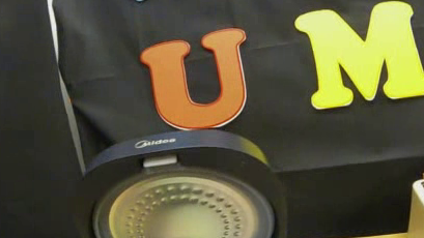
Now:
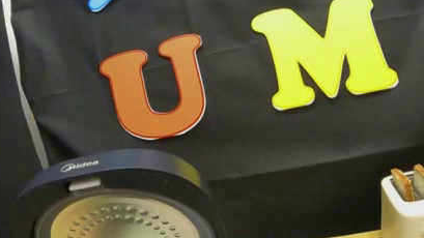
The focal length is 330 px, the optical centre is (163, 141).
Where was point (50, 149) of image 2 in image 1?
[84, 134]
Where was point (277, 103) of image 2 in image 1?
[316, 102]
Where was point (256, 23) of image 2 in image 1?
[299, 22]
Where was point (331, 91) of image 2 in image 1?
[369, 94]
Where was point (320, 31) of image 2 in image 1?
[362, 34]
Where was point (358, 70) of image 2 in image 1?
[395, 75]
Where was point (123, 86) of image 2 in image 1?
[164, 75]
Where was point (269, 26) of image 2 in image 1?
[311, 26]
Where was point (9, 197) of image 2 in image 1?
[40, 180]
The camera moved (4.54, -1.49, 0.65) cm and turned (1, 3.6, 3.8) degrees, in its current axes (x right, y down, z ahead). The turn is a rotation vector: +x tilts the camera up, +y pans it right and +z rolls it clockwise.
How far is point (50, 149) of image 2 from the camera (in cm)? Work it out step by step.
Same point in image 1: (84, 134)
Lens distortion: too large to triangulate
Estimated depth ≈ 104.5 cm
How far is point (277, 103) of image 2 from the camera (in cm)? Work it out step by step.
Same point in image 1: (316, 102)
Lens distortion: too large to triangulate
Estimated depth ≈ 76.6 cm
